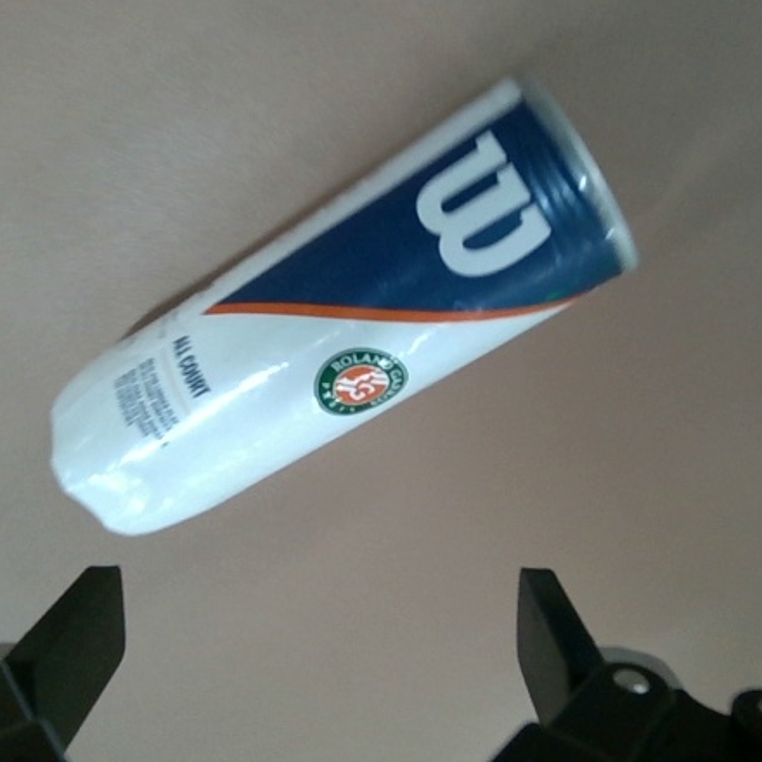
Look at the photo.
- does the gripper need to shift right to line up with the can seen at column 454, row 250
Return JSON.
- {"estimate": true}
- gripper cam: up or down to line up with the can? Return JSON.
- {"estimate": "up"}
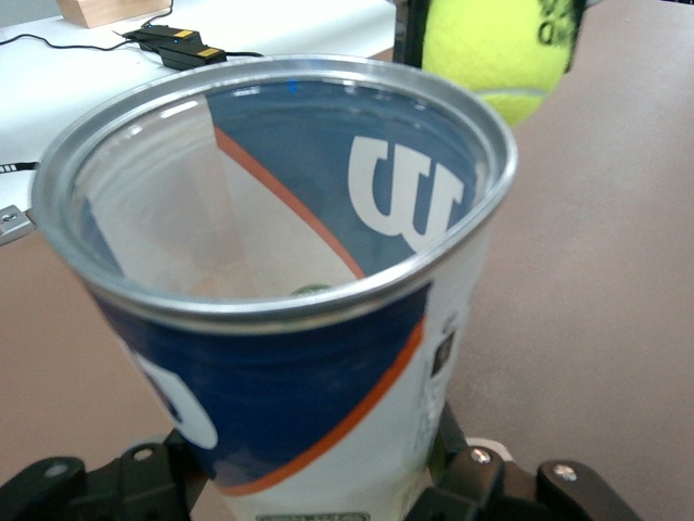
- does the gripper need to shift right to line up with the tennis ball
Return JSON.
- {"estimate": true}
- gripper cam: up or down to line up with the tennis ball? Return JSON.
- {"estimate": "up"}
